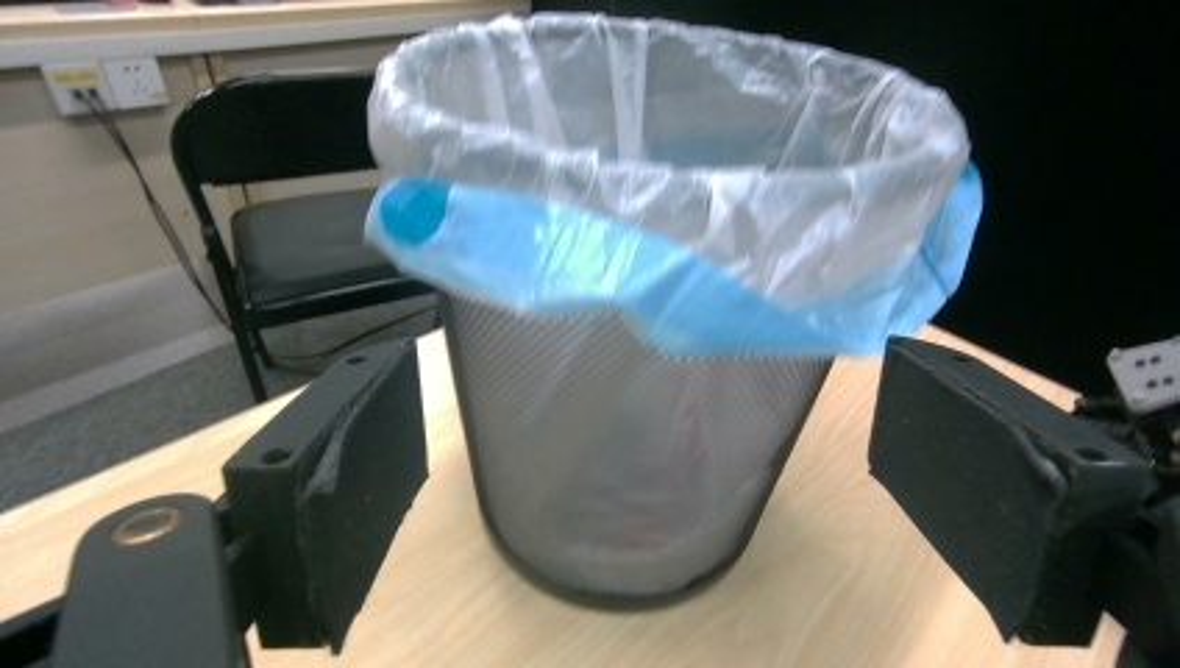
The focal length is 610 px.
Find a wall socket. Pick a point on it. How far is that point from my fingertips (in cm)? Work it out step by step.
Where the fingertips would meet: pixel (641, 374), depth ~ 11.4 cm
Wall socket: pixel (123, 79), depth ~ 113.5 cm
Forward = object depth - fingertip depth = 113.5 - 11.4 = 102.1 cm
Right of the fingertips ~ -89.4 cm
Down from the fingertips ~ -49.1 cm
Distance = sqrt(forward**2 + right**2 + down**2) = sqrt(102.1**2 + (-89.4)**2 + (-49.1)**2) = 144.3 cm
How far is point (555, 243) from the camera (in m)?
0.159
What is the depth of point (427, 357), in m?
0.514
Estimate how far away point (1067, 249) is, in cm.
106.8
